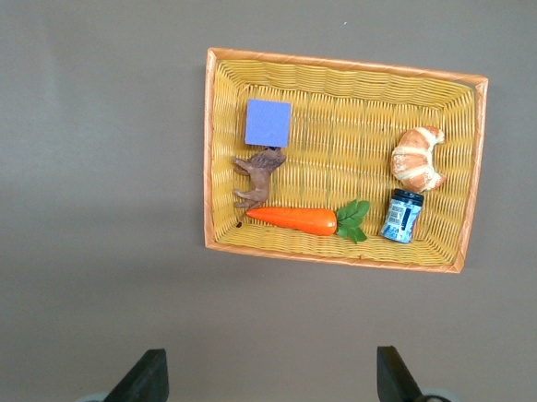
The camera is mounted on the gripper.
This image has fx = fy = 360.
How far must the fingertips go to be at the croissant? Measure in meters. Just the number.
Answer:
0.431
